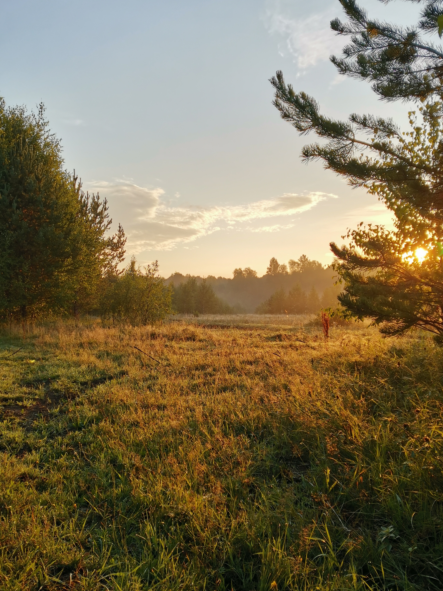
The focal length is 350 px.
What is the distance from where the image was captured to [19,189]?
1671 centimetres

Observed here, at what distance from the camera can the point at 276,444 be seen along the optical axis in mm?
4069

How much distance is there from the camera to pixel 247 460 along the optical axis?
3.66 meters

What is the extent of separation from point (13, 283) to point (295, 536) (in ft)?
55.8

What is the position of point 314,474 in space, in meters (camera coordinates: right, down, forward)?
(0.94, 1.80, 3.38)

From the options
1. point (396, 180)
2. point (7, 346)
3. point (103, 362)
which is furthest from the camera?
point (7, 346)

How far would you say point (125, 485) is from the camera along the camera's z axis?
11.0 ft

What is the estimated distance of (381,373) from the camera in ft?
19.1

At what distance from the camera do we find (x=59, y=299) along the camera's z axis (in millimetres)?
18001

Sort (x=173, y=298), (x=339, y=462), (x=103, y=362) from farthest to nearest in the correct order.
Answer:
(x=173, y=298) > (x=103, y=362) > (x=339, y=462)

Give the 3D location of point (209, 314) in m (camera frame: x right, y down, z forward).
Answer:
(-1.93, 3.26, 58.05)

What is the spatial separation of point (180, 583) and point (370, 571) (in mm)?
1221

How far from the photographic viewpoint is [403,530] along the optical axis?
246 centimetres

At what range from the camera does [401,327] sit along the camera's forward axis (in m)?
5.24

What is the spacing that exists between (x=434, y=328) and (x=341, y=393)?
179 centimetres

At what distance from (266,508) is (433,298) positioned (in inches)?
142

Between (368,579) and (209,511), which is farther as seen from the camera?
(209,511)

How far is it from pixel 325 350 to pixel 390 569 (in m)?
7.20

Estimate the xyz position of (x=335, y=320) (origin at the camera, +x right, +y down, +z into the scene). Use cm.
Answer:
(1065, 241, 3191)

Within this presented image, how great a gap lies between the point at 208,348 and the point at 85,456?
7692 millimetres

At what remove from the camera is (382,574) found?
2.10 metres

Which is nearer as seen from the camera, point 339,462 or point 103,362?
point 339,462
